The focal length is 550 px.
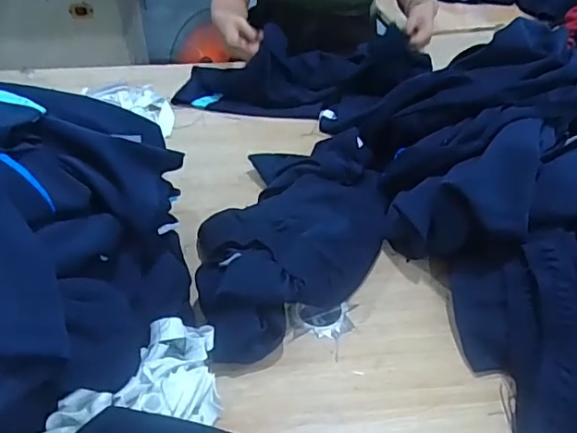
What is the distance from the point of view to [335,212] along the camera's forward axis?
0.68m

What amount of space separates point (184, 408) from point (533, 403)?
0.34 metres

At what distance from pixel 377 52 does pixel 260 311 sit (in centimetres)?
61.7

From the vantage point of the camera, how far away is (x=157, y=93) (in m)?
1.00

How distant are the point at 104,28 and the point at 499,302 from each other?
182.0 centimetres

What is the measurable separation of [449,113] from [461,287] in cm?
23.6

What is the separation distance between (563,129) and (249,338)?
0.47 m

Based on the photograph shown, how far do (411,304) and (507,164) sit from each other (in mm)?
197

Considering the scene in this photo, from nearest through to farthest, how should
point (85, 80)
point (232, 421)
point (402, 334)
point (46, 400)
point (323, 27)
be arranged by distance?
point (46, 400) < point (232, 421) < point (402, 334) < point (85, 80) < point (323, 27)

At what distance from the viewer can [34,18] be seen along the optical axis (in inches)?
75.01

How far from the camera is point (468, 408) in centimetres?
55.0

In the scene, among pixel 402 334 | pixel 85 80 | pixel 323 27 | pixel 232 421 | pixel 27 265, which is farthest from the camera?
pixel 323 27

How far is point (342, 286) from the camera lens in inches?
25.34

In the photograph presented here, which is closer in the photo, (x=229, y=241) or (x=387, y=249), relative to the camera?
(x=229, y=241)

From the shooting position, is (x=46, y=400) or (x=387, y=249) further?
(x=387, y=249)

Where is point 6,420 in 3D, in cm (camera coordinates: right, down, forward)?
(-23.2, 16.8, 45.2)

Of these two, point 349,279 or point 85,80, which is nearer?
point 349,279

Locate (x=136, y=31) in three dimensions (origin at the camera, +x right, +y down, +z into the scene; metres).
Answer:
(-0.613, -0.744, 2.209)

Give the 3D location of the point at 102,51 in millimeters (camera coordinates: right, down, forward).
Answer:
(-687, -609, 2020)

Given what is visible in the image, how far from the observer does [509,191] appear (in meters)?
0.59

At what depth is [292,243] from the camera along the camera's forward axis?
627mm

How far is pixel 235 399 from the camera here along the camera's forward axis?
1.843 feet

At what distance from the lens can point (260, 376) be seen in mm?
583
